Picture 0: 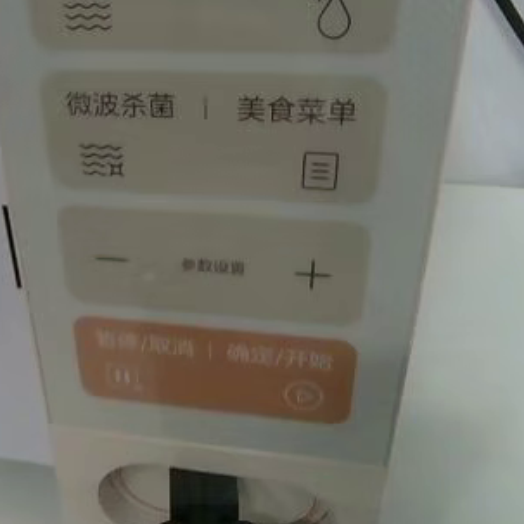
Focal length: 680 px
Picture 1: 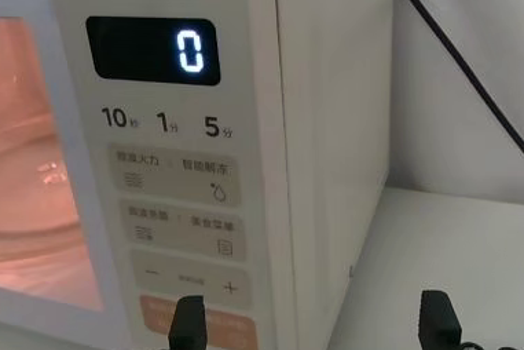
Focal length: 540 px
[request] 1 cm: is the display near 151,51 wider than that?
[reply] Yes
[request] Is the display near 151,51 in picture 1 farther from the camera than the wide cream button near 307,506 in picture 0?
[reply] Yes
